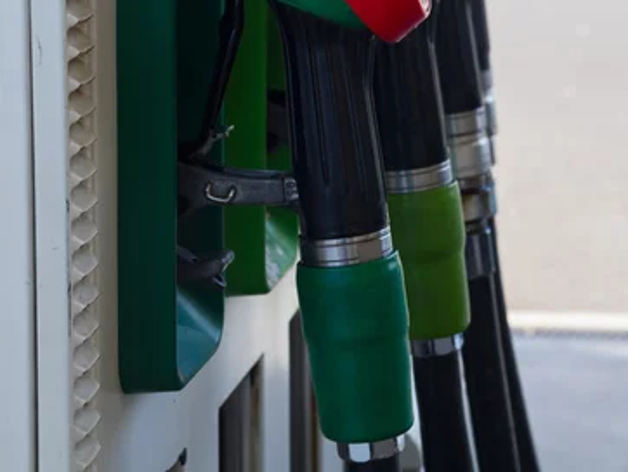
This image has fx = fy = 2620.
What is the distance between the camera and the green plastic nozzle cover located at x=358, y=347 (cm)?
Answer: 137.0
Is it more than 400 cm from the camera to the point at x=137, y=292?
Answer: No.
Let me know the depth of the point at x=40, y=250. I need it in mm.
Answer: 1353
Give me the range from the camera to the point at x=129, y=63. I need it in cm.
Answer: 142.9
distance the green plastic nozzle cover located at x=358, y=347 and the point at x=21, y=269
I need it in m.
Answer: 0.180
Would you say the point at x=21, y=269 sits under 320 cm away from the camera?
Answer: Yes.
